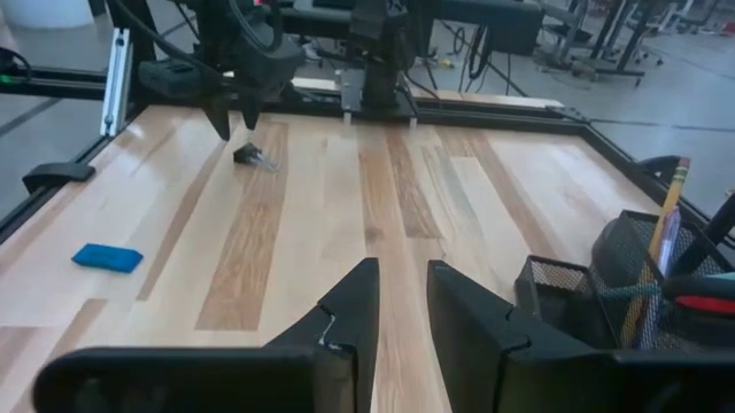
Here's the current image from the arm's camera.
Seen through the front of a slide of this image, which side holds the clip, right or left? left
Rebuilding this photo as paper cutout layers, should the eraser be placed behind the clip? no
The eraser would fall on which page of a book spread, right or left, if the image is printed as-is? left
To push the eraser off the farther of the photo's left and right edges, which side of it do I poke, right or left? left
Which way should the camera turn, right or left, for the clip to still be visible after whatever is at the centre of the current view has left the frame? left
